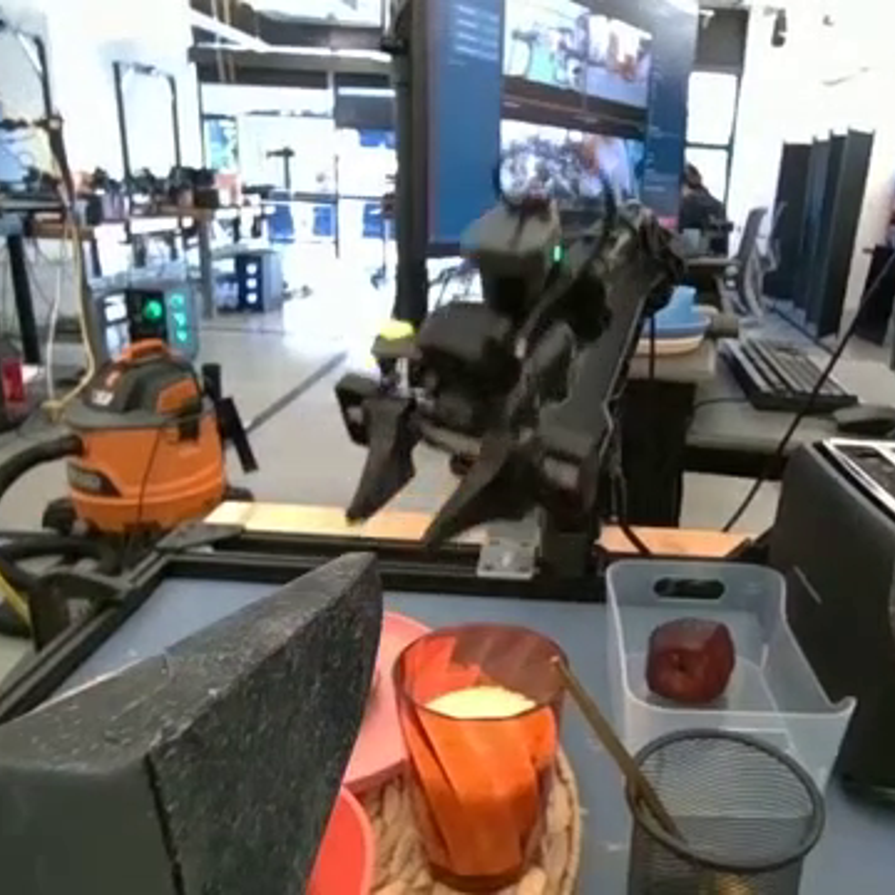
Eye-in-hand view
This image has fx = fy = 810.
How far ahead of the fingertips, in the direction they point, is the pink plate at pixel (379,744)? The pink plate at pixel (379,744) is 297 millimetres ahead.
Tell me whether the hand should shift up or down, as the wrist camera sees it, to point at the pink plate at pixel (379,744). Down.
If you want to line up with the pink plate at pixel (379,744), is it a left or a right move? It's left for the pink plate at pixel (379,744).
